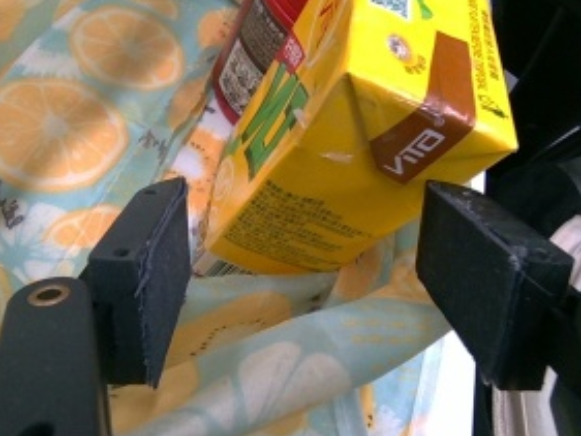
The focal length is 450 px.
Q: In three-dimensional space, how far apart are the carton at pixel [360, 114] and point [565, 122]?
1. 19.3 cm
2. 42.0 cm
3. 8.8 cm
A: 2. 42.0 cm
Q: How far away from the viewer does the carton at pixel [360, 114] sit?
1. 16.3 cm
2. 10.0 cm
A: 2. 10.0 cm
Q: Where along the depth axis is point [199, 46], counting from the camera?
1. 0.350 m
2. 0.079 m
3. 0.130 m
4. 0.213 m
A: 4. 0.213 m
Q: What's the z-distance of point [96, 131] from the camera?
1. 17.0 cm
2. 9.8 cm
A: 1. 17.0 cm
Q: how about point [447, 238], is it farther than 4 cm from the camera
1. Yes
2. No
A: 1. Yes
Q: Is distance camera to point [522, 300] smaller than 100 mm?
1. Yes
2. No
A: 1. Yes
